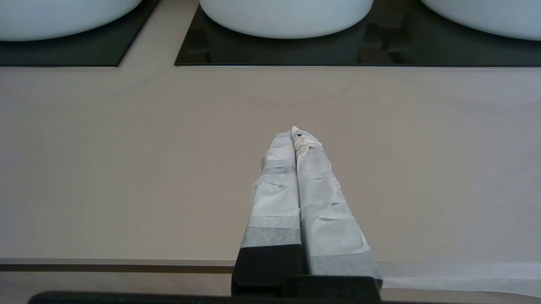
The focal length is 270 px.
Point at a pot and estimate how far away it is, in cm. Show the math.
Position in the image: (282, 19)
Edges: (212, 19), (361, 19)
Size in the image = 361 − 212 = 149 px
Real size ≈ 22.7 cm
Depth = focal length × real size ÷ size in the image = 270 × 22.7 ÷ 149 = 41.1 cm
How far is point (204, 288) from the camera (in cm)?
19.8
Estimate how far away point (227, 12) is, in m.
0.400
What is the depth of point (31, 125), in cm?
30.1
